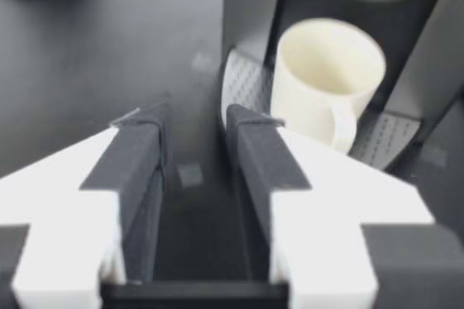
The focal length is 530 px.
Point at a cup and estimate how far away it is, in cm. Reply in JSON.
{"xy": [330, 63], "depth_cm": 43.8}
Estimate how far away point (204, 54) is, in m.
0.554
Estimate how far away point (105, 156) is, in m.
0.084
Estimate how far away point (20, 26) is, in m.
0.566
